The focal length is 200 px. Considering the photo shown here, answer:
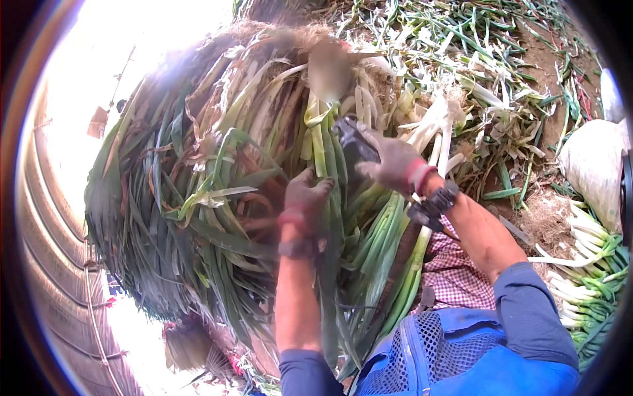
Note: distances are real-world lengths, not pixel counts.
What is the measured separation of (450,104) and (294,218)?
498 mm

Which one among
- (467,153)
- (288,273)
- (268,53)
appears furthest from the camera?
(467,153)

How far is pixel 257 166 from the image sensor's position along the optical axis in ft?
1.44

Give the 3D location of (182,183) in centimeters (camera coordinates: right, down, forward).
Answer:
(-33.7, -4.0, 37.1)

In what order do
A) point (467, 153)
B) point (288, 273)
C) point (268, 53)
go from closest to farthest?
point (288, 273)
point (268, 53)
point (467, 153)

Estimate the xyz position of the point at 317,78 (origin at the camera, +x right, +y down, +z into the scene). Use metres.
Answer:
(-0.031, -0.298, 0.428)

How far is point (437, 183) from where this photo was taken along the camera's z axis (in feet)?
0.89

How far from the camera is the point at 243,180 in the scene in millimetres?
431

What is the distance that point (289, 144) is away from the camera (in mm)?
514

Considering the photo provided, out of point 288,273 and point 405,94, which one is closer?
point 288,273

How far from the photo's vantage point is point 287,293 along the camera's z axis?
11.84 inches

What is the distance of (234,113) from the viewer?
368 millimetres

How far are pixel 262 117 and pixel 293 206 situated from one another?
0.785ft

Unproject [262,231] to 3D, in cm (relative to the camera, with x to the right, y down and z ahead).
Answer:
(-16.1, 7.4, 46.1)

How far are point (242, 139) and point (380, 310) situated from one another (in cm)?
47.7

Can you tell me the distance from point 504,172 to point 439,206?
0.69m

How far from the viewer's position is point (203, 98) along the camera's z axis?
394 millimetres

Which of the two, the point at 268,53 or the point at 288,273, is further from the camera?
the point at 268,53

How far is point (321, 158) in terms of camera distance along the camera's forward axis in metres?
0.41

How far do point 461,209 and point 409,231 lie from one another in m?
0.21

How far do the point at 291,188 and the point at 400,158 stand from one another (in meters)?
0.20

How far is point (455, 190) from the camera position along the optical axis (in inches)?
10.08
